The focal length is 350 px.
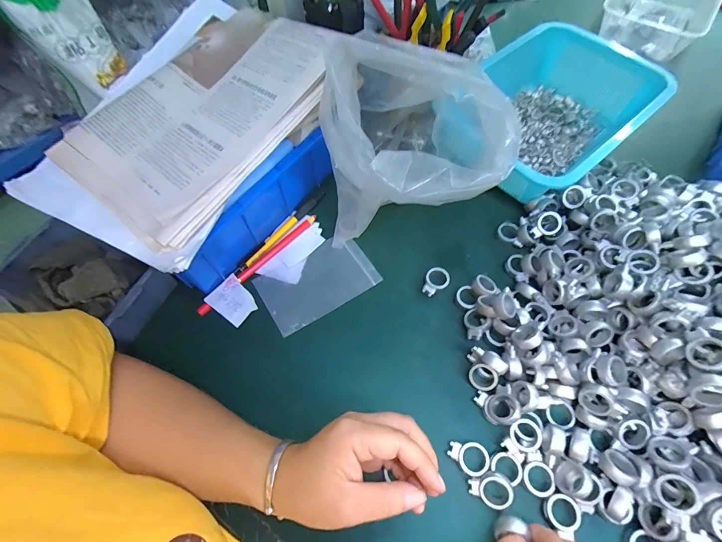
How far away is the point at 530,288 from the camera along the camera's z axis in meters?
0.364

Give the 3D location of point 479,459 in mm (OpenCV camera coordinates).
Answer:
(105, 167, 308)

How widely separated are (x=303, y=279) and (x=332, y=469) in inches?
8.42

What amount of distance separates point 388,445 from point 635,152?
1.627 feet

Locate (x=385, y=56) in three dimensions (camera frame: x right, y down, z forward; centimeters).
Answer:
(2.1, -18.4, 29.9)

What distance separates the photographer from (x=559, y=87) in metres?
0.517

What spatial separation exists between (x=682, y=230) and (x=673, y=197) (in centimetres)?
4.8

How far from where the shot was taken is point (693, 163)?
1.497 ft

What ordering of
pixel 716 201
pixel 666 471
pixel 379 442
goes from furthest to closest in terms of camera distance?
pixel 716 201 > pixel 666 471 > pixel 379 442

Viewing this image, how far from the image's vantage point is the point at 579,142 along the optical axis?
1.534 feet

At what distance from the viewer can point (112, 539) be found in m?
0.183

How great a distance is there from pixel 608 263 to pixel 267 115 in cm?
37.8

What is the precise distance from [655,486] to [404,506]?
0.204 metres

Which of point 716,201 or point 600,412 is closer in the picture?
point 600,412

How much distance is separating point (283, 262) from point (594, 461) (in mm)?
359

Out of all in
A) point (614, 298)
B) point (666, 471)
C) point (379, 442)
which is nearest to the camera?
point (379, 442)

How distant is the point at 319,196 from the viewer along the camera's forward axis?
1.491 feet

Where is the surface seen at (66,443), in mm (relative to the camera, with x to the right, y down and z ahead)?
(-177, 103, 209)

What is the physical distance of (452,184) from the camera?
1.030 feet

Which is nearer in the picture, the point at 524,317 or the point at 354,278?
the point at 524,317

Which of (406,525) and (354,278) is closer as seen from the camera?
(406,525)

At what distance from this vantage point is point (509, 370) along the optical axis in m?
0.327

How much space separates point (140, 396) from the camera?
281 mm
